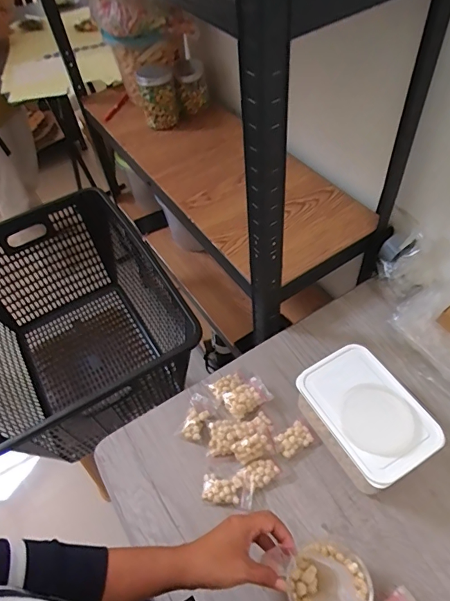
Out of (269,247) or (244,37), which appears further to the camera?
(269,247)

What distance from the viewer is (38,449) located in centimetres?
76.9

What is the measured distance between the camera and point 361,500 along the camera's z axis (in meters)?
0.604

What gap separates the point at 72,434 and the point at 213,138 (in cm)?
74.6

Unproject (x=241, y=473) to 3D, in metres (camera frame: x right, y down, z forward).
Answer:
(0.025, 0.260, 0.632)

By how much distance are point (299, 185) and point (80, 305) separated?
0.706 metres

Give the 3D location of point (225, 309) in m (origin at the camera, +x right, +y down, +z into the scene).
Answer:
(0.003, 0.025, 1.215)

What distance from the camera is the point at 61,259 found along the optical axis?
3.697 feet

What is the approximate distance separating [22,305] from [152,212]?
19.35 inches

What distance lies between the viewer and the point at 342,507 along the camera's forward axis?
23.81 inches

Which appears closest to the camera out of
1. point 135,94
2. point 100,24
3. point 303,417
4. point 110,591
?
point 110,591

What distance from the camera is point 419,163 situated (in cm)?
69.3

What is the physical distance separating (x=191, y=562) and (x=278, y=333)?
1.420 ft

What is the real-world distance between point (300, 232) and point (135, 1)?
0.674 meters

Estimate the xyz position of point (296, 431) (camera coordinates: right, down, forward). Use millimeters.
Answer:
(113, 207, 664)

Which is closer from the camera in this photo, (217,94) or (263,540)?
(263,540)

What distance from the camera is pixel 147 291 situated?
3.644 ft

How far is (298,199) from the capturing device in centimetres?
86.8

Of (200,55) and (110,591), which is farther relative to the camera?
(200,55)

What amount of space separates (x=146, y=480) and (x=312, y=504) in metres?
0.254

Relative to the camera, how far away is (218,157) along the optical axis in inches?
38.96

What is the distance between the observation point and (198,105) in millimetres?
1090

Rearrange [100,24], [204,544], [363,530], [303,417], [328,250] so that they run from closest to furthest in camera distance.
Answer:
[204,544], [363,530], [303,417], [328,250], [100,24]
